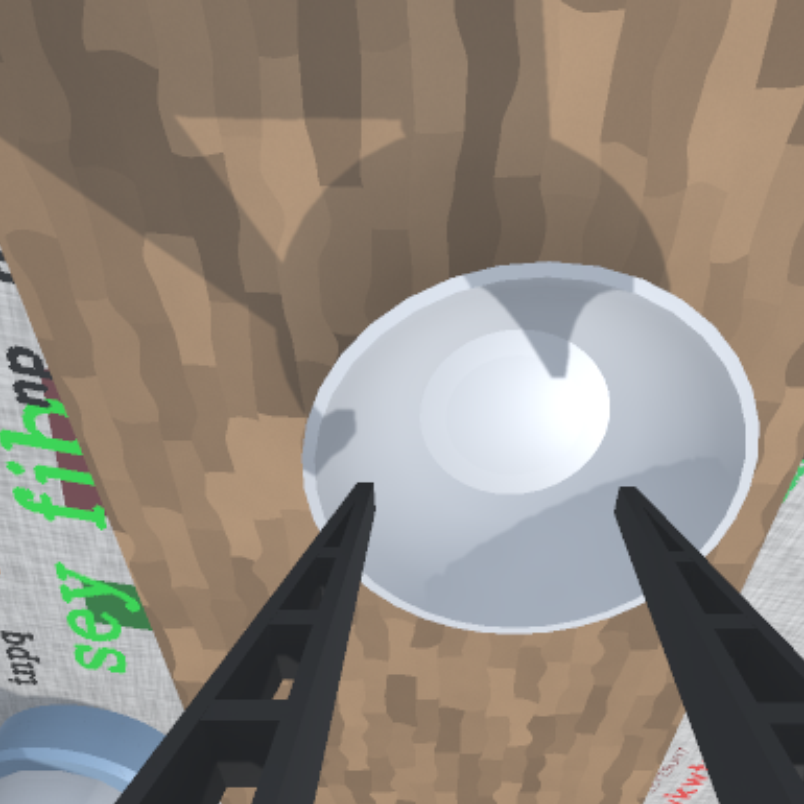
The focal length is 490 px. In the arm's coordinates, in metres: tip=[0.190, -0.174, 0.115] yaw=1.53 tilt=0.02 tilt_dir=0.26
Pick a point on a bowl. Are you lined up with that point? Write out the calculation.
Bowl: at (529, 441)
Where the gripper would land: (488, 423)
Offset right in the picture ≈ 0.013 m
Offset up in the picture ≈ -0.006 m
Picture right, in the arm's axes = (cos(yaw), sin(yaw)) = (cos(1.53), sin(1.53)) = (0.041, 0.999)
Picture up, in the arm's axes = (-sin(yaw), cos(yaw)) = (-0.999, 0.041)
Move = offset right × picture right + offset up × picture up = 0.013 × (0.041, 0.999) + (-0.006) × (-0.999, 0.041) = (0.007, 0.013) m
Target = tip + move = (0.190, -0.174) + (0.007, 0.013) = (0.197, -0.161) m
Length of the move = √(0.007² + 0.013²) = 0.015 m
Lined up (within 0.02 m)? 0.015 < 0.02, so yes
